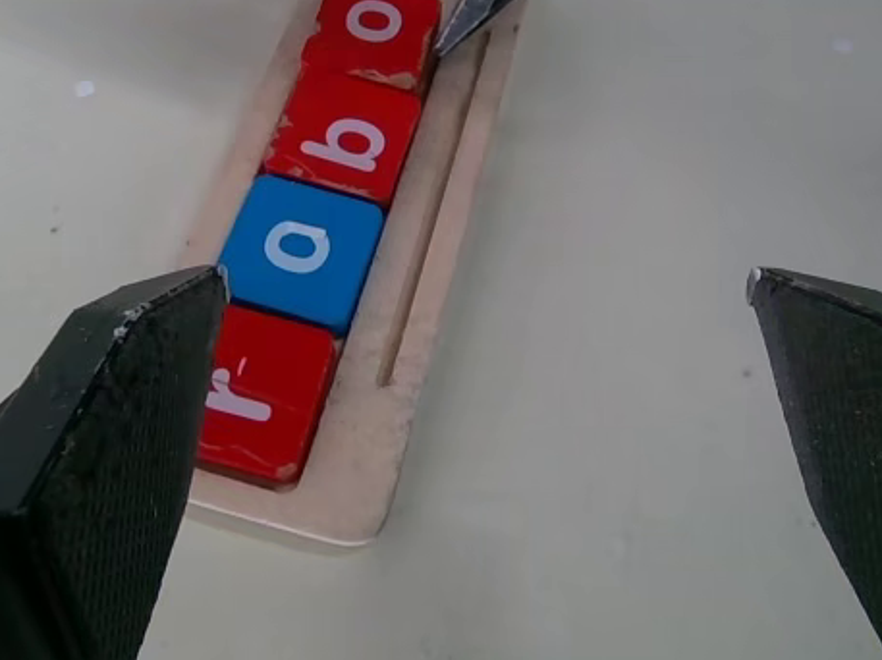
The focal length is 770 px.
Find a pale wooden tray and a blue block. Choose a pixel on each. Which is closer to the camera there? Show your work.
Pale wooden tray: at (336, 506), depth: about 15.0 cm
Blue block: at (298, 249), depth: about 17.0 cm
Depths: 15.0 < 17.0
Closer: pale wooden tray
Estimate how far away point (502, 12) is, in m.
0.21
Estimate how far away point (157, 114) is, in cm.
19.8
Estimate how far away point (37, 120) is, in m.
0.19
